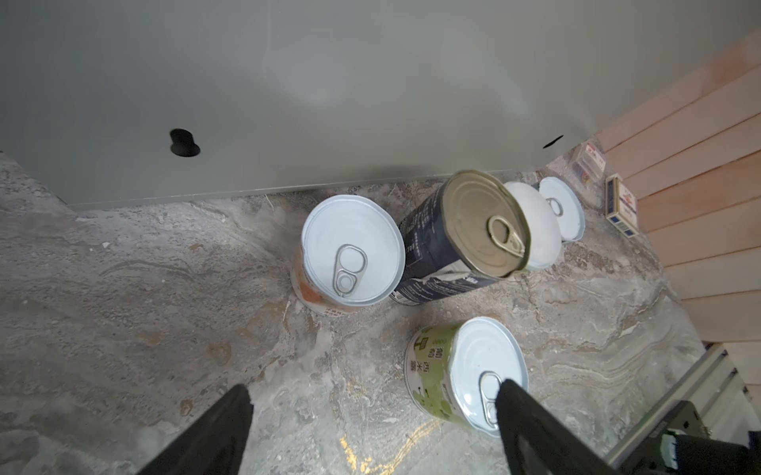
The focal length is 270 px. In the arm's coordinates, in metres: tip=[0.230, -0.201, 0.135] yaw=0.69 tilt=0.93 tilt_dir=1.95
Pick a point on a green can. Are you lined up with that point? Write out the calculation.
Green can: at (463, 357)
Where the gripper would land if lowered vertically: (305, 382)
Error right in the image ≈ 0.100 m
Error up in the image ≈ 0.016 m
Image right, in the arm's axes = (cos(yaw), sin(yaw)) = (cos(0.69), sin(0.69)) = (0.771, 0.637)
Image up, in the arm's axes = (-sin(yaw), cos(yaw)) = (-0.637, 0.771)
Move = error right × image right + error up × image up = 0.100 × (0.771, 0.637) + 0.016 × (-0.637, 0.771) = (0.067, 0.076) m
Goal = tip + move = (0.230, -0.201) + (0.067, 0.076) = (0.297, -0.125) m
Distance to move = √(0.067² + 0.076²) = 0.101 m
Lined up (within 0.02 m)? 0.101 ≥ 0.02, so no
